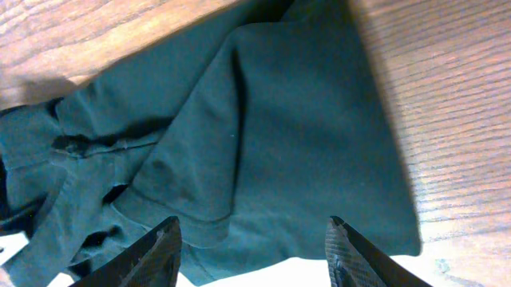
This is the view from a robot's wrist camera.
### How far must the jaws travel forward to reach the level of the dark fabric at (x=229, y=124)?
Roughly 0.105 m ahead of the tips.

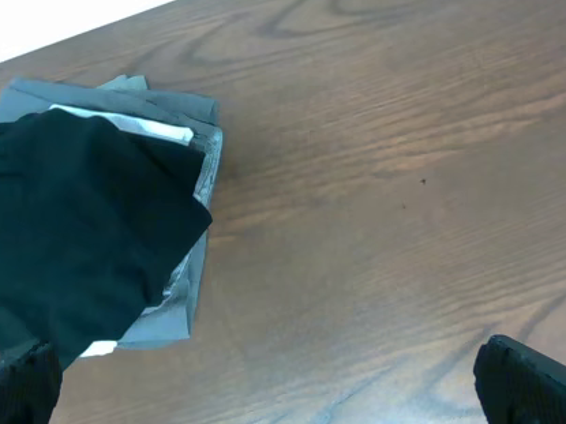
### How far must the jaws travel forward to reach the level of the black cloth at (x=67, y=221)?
Roughly 0.215 m ahead of the tips.

